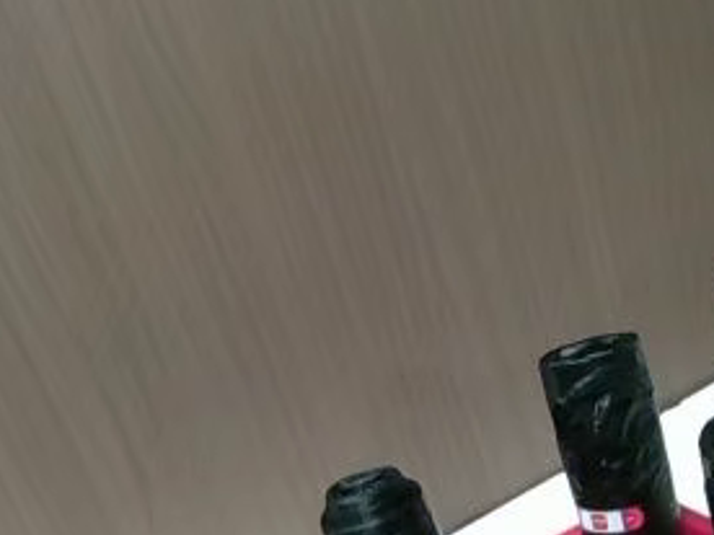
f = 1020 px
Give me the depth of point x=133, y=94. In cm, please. approximately 53.6 centimetres
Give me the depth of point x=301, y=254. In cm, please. approximately 58.4 centimetres
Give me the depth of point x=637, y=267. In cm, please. approximately 68.2 centimetres
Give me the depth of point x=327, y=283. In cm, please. approximately 59.2 centimetres
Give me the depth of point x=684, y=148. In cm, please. approximately 68.4 centimetres
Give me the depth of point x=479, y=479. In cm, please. approximately 65.2 centimetres
